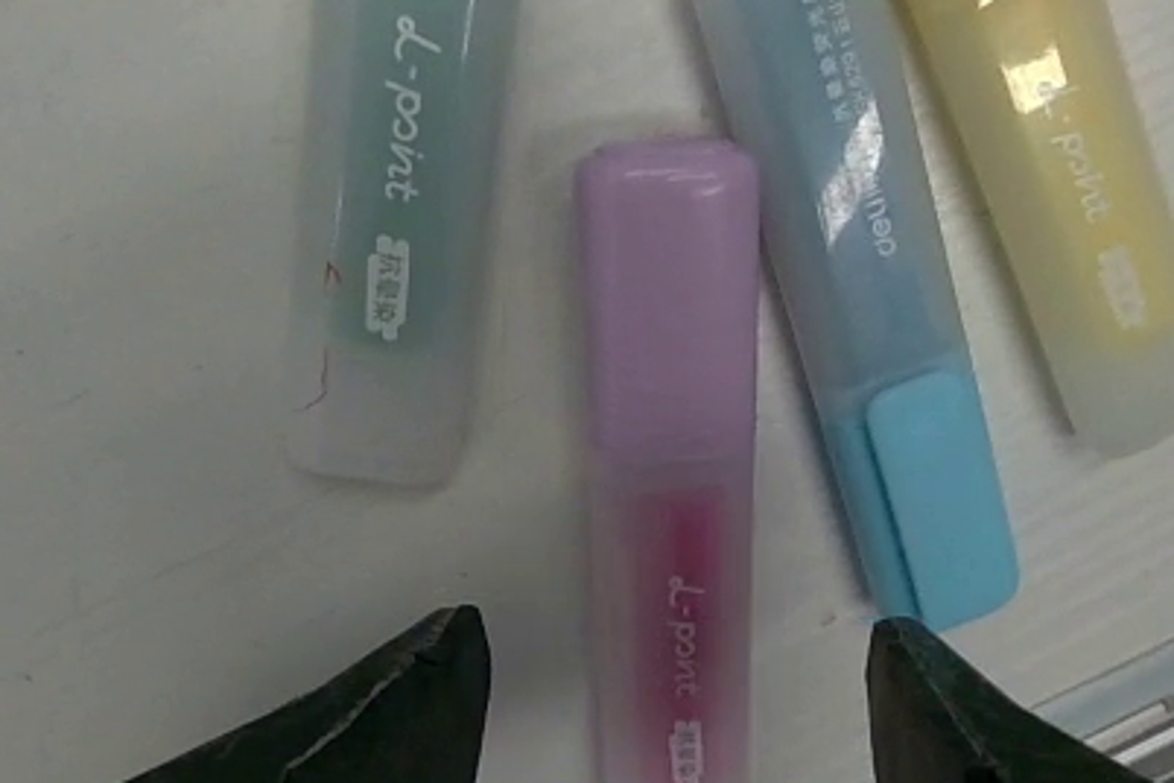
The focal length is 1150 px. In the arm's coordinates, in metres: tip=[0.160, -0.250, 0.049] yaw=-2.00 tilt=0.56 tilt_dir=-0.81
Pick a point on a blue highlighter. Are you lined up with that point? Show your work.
Blue highlighter: at (848, 238)
Going straight down, the gripper lands at: (650, 585)
Gap right in the picture ~ 0.028 m
Gap up in the picture ~ 0.048 m
Picture right, in the arm's axes = (cos(yaw), sin(yaw)) = (cos(-2.00), sin(-2.00)) = (-0.416, -0.909)
Picture up, in the arm's axes = (-sin(yaw), cos(yaw)) = (0.909, -0.416)
Move = gap right * picture right + gap up * picture up = 0.028 * (-0.416, -0.909) + 0.048 * (0.909, -0.416) = (0.032, -0.045) m
Target = tip + move = (0.160, -0.250) + (0.032, -0.045) = (0.192, -0.295) m
Length of the move = sqrt(0.032**2 + (-0.045)**2) = 0.055 m
Lined up (within 0.02 m)? 0.055 >= 0.02, so no
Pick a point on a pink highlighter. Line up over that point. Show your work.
Pink highlighter: at (667, 471)
Going straight down, the gripper lands at: (650, 585)
Gap right in the picture ~ 0.002 m
Gap up in the picture ~ 0.017 m
Picture right, in the arm's axes = (cos(yaw), sin(yaw)) = (cos(-2.00), sin(-2.00)) = (-0.416, -0.909)
Picture up, in the arm's axes = (-sin(yaw), cos(yaw)) = (0.909, -0.416)
Move = gap right * picture right + gap up * picture up = 0.002 * (-0.416, -0.909) + 0.017 * (0.909, -0.416) = (0.015, -0.009) m
Target = tip + move = (0.160, -0.250) + (0.015, -0.009) = (0.175, -0.259) m
Length of the move = sqrt(0.015**2 + (-0.009)**2) = 0.017 m
Already lined up (within 0.02 m)? 0.017 < 0.02, so yes
